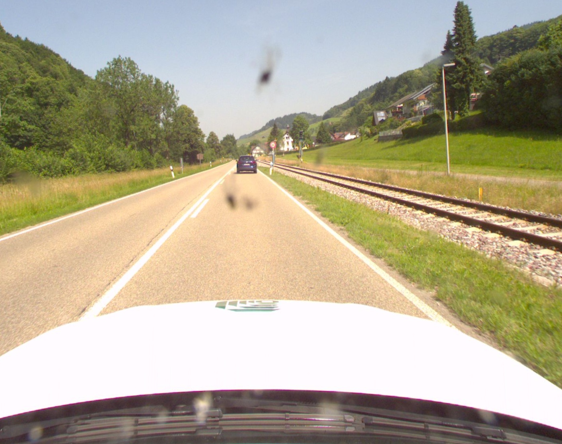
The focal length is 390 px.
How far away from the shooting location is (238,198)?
14.8 meters

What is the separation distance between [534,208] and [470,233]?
5.41 metres

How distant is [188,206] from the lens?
1244 centimetres

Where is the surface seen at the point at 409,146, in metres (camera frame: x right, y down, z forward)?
(19.13, -11.49, 60.56)

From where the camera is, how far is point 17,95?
50085mm

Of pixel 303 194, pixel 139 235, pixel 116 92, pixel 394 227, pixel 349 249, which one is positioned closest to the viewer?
pixel 349 249

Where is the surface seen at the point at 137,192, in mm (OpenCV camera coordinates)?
(-7036, -1380, 18394)

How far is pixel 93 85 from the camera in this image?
176 ft

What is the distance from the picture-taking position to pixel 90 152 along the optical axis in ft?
138

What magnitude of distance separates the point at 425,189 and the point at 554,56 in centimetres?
3370

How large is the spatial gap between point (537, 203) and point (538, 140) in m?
31.9

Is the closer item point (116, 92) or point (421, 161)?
point (421, 161)

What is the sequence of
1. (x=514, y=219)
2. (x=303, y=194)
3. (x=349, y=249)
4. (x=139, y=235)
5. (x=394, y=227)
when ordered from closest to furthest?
1. (x=349, y=249)
2. (x=139, y=235)
3. (x=394, y=227)
4. (x=514, y=219)
5. (x=303, y=194)

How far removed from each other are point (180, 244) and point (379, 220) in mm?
4638

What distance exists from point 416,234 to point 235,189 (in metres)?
12.2

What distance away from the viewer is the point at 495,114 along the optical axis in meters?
48.4

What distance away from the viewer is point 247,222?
9.29 m

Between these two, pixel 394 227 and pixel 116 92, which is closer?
pixel 394 227

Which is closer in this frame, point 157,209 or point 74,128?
point 157,209

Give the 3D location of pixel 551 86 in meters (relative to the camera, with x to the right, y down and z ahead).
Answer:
(25.76, -13.00, 38.77)

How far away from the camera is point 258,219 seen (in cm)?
953

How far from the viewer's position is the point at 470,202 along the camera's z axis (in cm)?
1365

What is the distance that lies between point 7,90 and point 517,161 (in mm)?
58862
